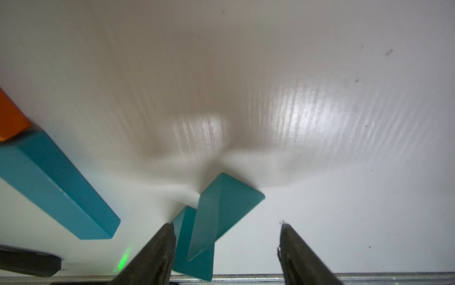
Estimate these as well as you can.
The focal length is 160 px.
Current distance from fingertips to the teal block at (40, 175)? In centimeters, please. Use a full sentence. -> Distance from the claw tips to the teal block at (40, 175) is estimated at 11.1 cm.
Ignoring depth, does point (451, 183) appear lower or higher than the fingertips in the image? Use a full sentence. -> Point (451, 183) is higher in the image.
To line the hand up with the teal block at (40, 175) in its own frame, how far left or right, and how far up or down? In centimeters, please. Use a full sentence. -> It's 10.6 cm left and 3.1 cm up in the gripper's frame.
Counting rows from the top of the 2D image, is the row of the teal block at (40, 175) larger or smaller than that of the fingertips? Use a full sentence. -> The row number is smaller for the teal block at (40, 175).
